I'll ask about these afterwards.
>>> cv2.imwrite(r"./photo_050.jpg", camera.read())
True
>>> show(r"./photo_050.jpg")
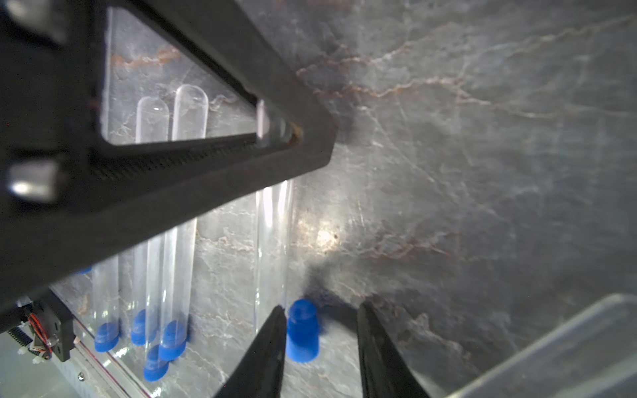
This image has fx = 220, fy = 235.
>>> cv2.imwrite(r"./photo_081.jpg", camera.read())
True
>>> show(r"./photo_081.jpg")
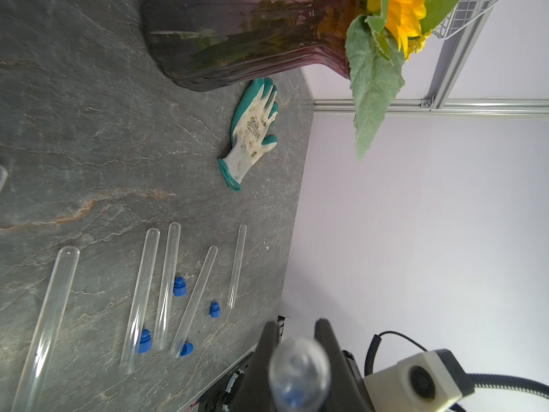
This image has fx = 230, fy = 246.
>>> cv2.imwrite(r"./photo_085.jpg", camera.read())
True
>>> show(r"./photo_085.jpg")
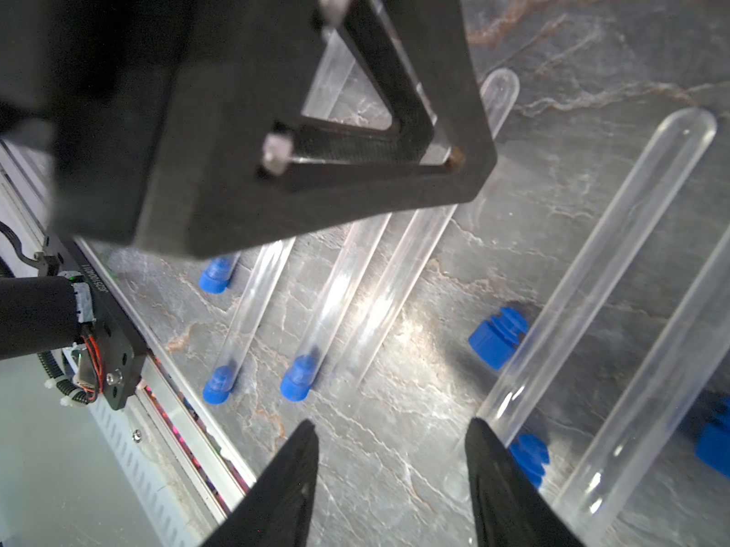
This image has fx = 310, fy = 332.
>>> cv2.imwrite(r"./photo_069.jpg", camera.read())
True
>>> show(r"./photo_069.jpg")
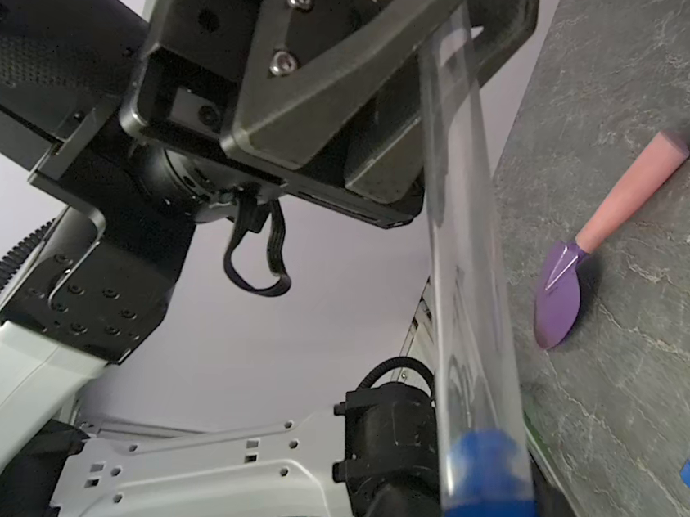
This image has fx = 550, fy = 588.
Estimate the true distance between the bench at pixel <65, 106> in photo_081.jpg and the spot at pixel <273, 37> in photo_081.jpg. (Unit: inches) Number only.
7.1
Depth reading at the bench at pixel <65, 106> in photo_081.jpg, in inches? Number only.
7.7
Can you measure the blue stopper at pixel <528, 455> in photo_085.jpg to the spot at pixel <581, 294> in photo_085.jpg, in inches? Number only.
2.4
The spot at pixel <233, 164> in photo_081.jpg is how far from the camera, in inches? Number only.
15.2
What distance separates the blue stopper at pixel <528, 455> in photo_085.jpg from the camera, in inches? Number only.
4.5
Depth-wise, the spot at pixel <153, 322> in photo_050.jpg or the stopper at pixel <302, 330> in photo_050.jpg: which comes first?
stopper at pixel <302, 330> in photo_050.jpg
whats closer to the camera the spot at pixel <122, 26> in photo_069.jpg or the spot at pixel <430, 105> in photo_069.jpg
spot at pixel <430, 105> in photo_069.jpg
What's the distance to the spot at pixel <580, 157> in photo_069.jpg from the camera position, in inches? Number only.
18.0
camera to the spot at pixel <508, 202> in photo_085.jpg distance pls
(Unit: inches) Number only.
4.6
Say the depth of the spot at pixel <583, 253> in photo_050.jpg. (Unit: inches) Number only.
2.5
